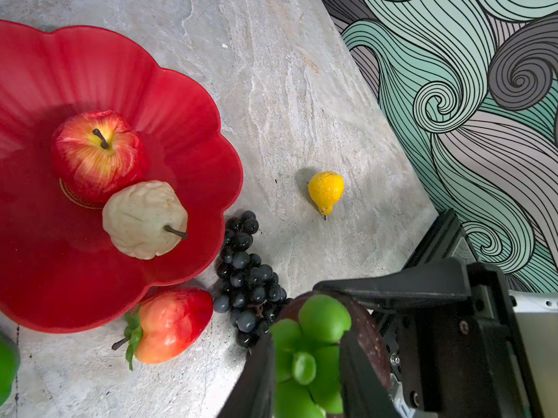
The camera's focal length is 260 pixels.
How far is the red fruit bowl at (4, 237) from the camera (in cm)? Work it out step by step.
Real size ≈ 25.3 cm
Edges: (93, 27), (93, 327)
Size in pixels = 327 - 27 = 300 px
Depth = focal length × real size / size in pixels = 260 × 25.3 / 300 = 21.9 cm
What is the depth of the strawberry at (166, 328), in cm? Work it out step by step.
Real size ≈ 5.4 cm
Edges: (143, 299), (184, 350)
Size in pixels = √((184 - 143)² + (350 - 299)²) = 65 px
Depth = focal length × real size / size in pixels = 260 × 5.4 / 65 = 21.6 cm
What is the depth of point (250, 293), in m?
0.266
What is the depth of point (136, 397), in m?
0.228
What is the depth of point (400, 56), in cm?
60.0
